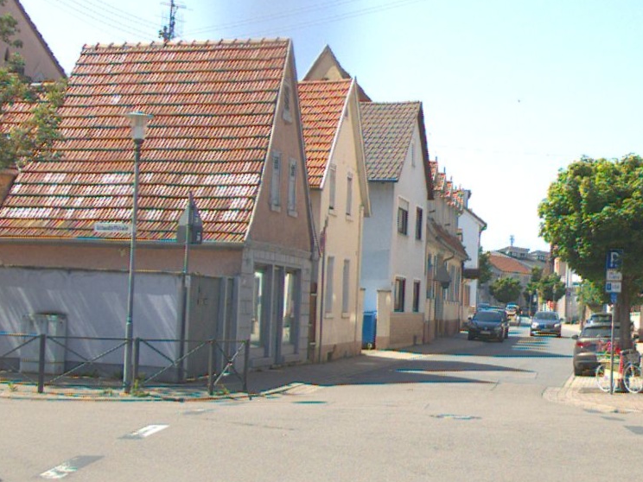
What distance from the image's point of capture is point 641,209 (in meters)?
29.2

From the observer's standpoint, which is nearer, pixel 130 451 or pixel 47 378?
pixel 130 451

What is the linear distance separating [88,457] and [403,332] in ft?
129

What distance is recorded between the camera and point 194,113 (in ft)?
112

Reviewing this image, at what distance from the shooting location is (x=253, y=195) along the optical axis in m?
31.7

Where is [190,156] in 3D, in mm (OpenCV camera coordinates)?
(-3006, -1867, 33416)

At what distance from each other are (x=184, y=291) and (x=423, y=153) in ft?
102

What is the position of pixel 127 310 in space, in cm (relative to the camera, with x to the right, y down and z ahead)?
(-366, 128, 2752)

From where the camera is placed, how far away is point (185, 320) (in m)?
27.2

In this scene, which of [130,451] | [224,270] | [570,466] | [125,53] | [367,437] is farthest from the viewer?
[125,53]

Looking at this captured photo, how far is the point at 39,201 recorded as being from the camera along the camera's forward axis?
112 feet

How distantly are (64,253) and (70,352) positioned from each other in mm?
5567

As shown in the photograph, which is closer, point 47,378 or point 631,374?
point 47,378

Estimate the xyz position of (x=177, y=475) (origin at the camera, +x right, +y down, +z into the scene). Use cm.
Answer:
(-137, 216, 1376)

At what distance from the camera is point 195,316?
28.2m

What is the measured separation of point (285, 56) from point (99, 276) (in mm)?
8777

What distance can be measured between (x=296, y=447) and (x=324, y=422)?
269 centimetres

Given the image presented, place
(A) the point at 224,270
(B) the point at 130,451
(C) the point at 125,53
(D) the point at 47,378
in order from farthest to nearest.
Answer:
(C) the point at 125,53
(A) the point at 224,270
(D) the point at 47,378
(B) the point at 130,451

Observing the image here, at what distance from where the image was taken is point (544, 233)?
1257 inches

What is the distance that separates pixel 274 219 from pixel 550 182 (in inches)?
264

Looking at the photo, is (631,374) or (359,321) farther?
(359,321)

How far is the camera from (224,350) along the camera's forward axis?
29821mm

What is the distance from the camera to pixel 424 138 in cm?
5646
